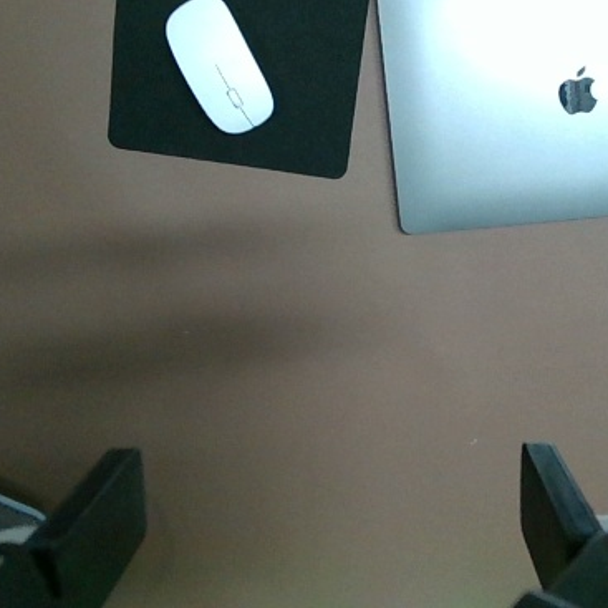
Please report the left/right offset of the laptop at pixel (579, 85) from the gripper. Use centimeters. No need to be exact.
17 centimeters to the right or so.
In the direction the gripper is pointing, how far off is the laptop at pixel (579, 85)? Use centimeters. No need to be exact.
37 centimeters ahead.
